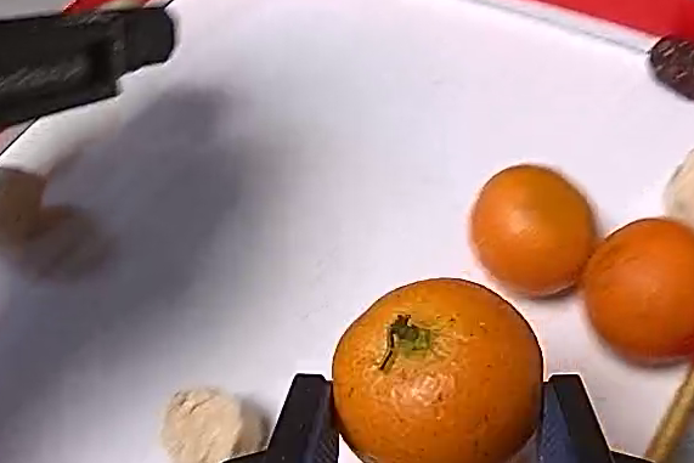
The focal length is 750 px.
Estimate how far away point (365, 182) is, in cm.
22.3
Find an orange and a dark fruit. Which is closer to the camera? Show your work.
Orange: at (435, 378), depth ≈ 10.5 cm
Dark fruit: at (686, 66), depth ≈ 22.4 cm
Compare the depths: 10.5 < 22.4
Closer: orange
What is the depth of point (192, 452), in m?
0.159
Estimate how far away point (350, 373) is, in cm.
11.0
